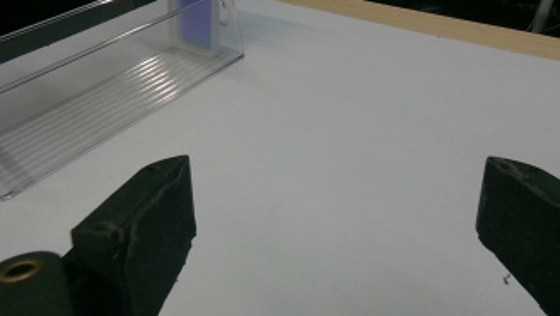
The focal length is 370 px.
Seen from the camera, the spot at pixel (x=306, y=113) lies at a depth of 31.0 cm.
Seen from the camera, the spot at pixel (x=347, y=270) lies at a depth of 20.2 cm.
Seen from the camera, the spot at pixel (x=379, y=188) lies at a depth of 24.0 cm.
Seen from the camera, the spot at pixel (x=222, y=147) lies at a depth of 29.2 cm.
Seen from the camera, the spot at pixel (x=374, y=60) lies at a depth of 35.8 cm.
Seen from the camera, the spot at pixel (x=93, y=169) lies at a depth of 29.2 cm.
